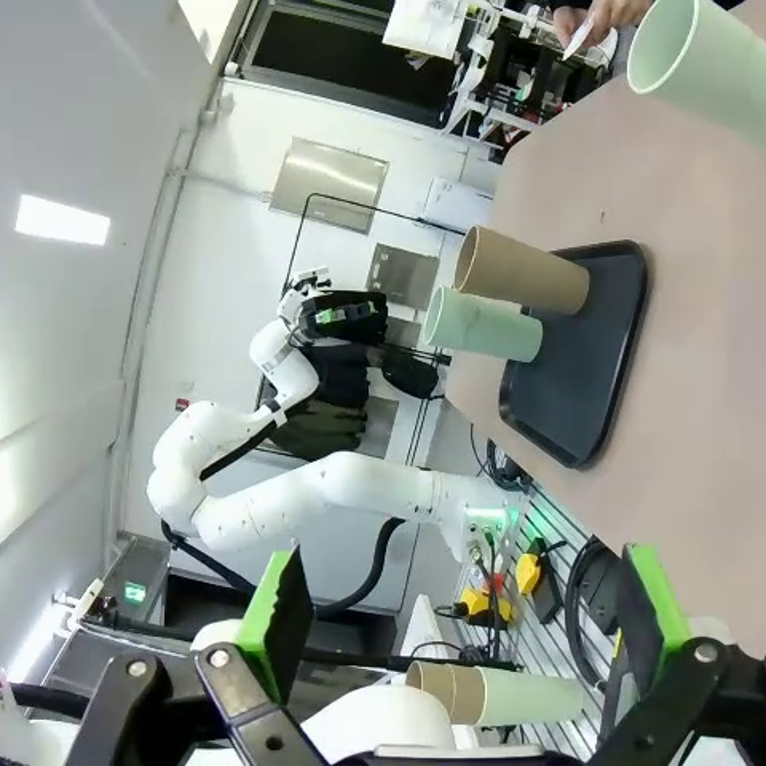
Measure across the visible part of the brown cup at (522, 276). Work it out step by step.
True size: about 7.1 cm
Edges: (516, 302), (530, 246)
Size in pixels = sqrt((530 - 516)^2 + (302 - 246)^2) = 58 px
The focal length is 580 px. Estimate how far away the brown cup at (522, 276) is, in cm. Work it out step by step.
Distance from the camera = focal length * true size / size in pixels = 580 * 7.1 / 58 = 71.0 cm
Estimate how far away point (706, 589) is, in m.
0.396
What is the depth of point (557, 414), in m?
0.725
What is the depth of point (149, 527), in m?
4.386
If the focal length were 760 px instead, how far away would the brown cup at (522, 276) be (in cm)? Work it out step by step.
Distance from the camera = focal length * true size / size in pixels = 760 * 7.1 / 58 = 93.0 cm
